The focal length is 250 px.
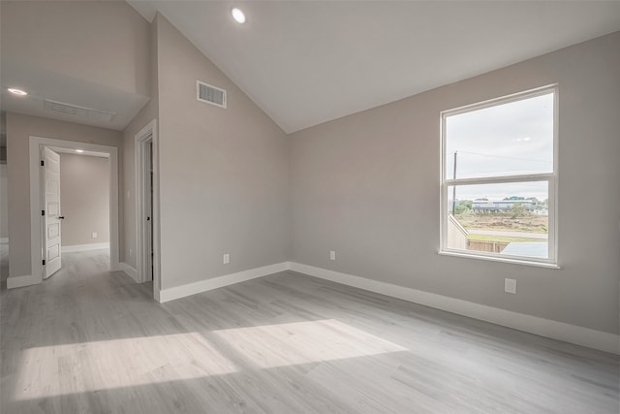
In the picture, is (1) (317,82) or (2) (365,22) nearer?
(2) (365,22)

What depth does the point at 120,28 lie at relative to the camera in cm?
296

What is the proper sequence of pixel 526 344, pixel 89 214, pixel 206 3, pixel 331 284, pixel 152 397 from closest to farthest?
pixel 152 397
pixel 526 344
pixel 206 3
pixel 331 284
pixel 89 214

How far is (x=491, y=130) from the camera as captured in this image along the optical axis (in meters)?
2.53

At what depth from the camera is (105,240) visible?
6.64m

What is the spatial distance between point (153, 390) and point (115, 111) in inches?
146

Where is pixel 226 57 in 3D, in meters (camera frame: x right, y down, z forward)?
(-1.13, -2.01, 3.37)

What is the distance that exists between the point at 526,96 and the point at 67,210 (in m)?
8.89

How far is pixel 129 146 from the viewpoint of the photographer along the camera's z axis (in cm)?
416

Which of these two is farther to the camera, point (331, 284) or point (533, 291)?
point (331, 284)

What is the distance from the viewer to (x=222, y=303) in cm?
295

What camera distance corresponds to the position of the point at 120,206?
4.48 m

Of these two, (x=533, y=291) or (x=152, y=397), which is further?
(x=533, y=291)

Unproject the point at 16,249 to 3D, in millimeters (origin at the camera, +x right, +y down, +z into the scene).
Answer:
(-4168, 606, 3566)

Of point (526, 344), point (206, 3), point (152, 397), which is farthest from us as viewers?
point (206, 3)

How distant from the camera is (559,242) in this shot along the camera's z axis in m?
2.13

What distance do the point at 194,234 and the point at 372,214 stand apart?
7.77 feet

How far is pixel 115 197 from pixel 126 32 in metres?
2.71

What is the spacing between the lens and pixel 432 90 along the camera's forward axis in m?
2.80

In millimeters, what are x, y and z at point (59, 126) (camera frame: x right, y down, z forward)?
(-3899, -1252, 3904)

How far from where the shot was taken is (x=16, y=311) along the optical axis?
273cm

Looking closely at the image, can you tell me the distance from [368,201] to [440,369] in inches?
80.5

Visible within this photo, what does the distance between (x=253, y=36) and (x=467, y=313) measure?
3855mm
